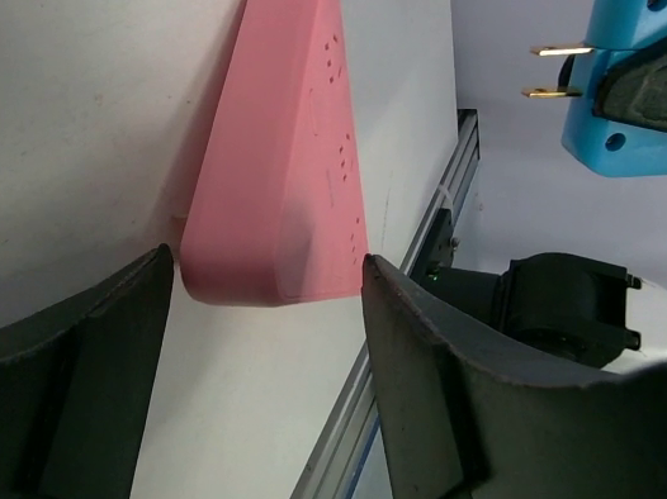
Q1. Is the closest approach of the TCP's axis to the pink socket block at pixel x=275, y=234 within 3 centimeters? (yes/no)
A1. yes

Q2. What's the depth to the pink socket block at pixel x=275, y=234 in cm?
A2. about 14.0 centimeters

